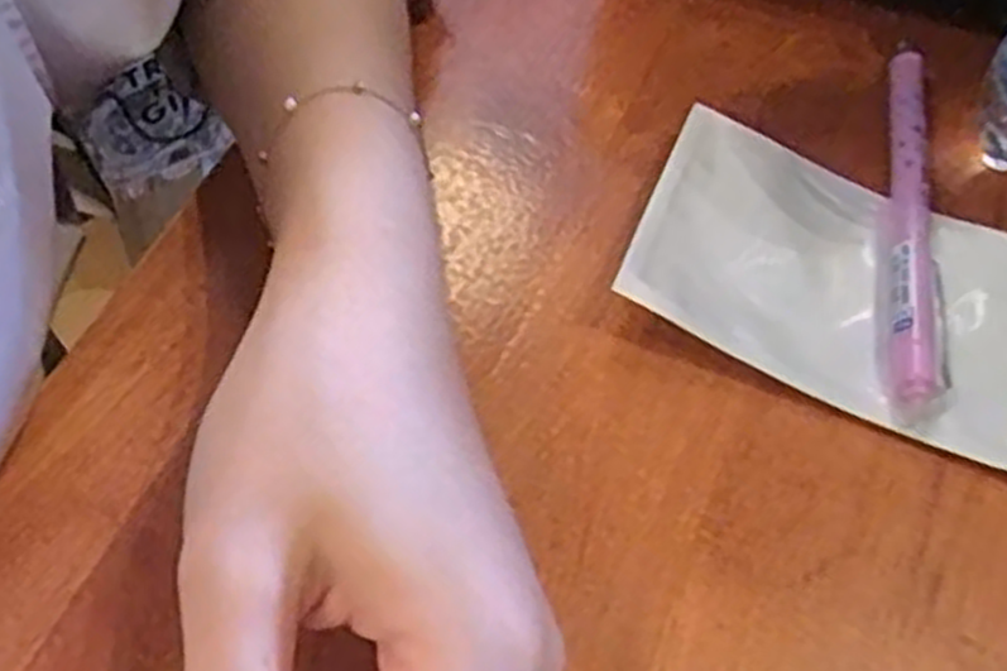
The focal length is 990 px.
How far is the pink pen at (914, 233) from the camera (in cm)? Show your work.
Edge pixels: (914, 50), (914, 414)
True size across the line of sight ≈ 10.5 cm
Size in pixels = 414 − 50 = 364 px
Distance from the camera = focal length × true size ÷ size in pixels = 990 × 10.5 ÷ 364 = 28.6 cm
